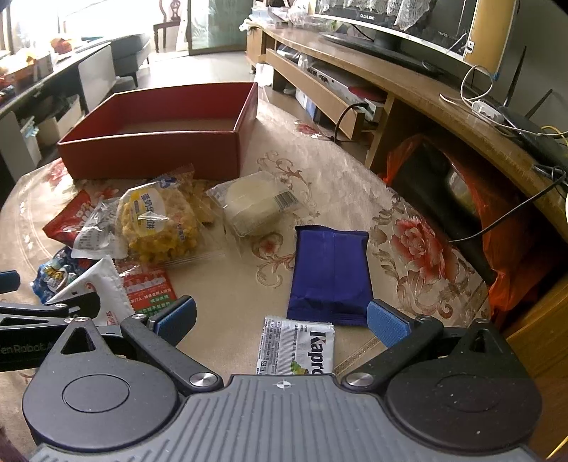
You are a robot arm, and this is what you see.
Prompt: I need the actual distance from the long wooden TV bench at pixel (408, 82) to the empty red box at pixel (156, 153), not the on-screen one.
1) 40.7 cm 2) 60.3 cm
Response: 1

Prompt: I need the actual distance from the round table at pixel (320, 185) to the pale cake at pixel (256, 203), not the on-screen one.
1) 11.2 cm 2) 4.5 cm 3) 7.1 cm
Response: 1

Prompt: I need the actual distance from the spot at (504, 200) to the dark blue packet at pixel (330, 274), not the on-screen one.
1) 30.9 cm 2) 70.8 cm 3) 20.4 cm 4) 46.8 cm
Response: 1

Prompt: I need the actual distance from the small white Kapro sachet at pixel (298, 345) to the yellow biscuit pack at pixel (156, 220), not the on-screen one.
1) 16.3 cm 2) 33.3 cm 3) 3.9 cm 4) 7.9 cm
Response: 1

